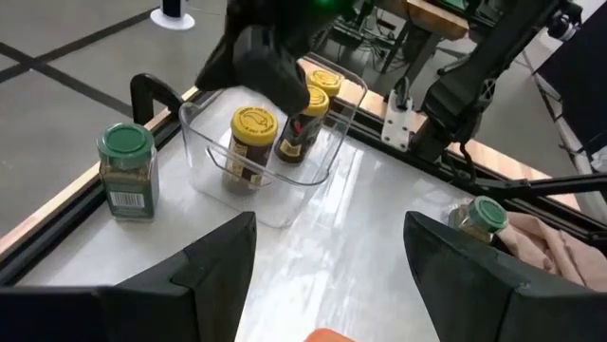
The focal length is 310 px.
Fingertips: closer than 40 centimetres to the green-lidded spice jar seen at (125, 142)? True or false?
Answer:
True.
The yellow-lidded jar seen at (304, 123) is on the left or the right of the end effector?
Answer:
Left.
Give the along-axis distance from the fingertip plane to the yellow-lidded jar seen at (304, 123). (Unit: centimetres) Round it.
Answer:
~28 centimetres.
